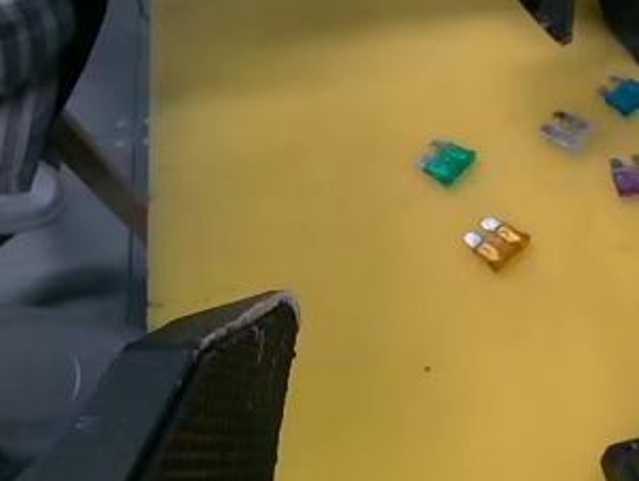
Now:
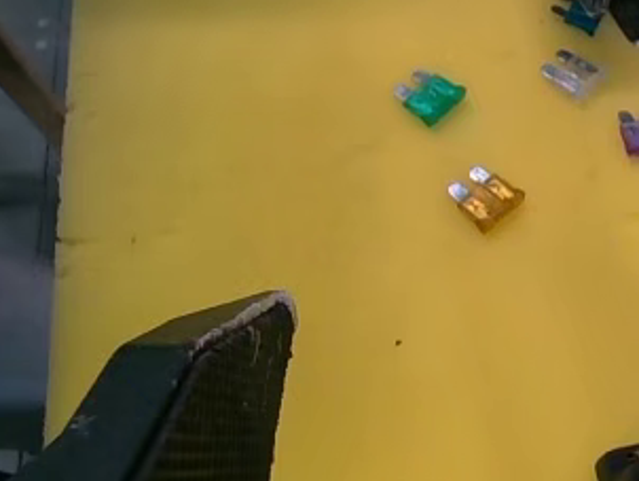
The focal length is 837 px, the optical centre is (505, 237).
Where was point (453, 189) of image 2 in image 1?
[469, 237]
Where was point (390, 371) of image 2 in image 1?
[421, 393]
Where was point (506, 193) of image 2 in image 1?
[514, 238]
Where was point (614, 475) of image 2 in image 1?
[613, 465]
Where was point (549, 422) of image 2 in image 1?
[558, 427]
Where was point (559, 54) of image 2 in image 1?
[555, 115]
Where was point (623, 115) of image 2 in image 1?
[614, 162]
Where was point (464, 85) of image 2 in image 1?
[474, 149]
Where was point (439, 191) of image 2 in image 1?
[456, 240]
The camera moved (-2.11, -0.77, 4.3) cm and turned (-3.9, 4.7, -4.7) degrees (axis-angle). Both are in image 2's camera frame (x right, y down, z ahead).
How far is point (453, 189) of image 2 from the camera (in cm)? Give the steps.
Same point in image 1: (469, 237)
Lens distortion: small
Without the rotation = (469, 237) rotated by (3.9, -4.7, 4.7) degrees = (402, 174)
Parallax in x = 402 - 453 = -51 px
Pixels from centre = 402 - 505 = -103 px
Depth = (focal length × move right - pixels from centre × move ahead) / parallax = (837 × (-2.11) - (-103) × 4.3) / (-51) = (-1766.07 - (-442.9)) / (-51) = -1323.17 / (-51) = 25.9 cm
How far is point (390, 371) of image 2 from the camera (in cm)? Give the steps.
Same point in image 1: (421, 393)
Lens distortion: small
Without the rotation = (421, 393) rotated by (3.9, -4.7, 4.7) degrees = (342, 326)
Parallax in x = 342 - 390 = -48 px
Pixels from centre = 342 - 505 = -163 px
Depth = (focal length × move right - pixels from centre × move ahead) / parallax = (837 × (-2.11) - (-163) × 4.3) / (-48) = (-1766.07 - (-700.9)) / (-48) = -1065.17 / (-48) = 22.2 cm
